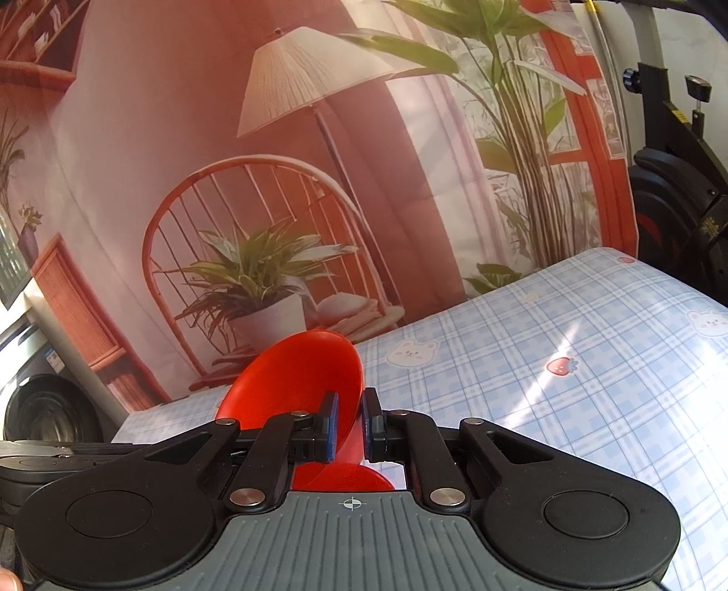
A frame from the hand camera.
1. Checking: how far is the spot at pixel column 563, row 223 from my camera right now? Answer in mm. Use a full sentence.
The camera sees the spot at pixel column 563, row 223 at a depth of 480 mm.
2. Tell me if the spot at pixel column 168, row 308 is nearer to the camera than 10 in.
no
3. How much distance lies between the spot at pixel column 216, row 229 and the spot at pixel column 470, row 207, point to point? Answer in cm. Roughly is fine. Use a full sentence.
The actual distance between the spot at pixel column 216, row 229 and the spot at pixel column 470, row 207 is close to 40 cm.
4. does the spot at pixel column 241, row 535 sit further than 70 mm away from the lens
no
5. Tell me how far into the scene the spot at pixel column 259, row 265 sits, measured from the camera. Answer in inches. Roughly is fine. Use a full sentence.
Looking through the camera, the spot at pixel column 259, row 265 is about 21 in away.
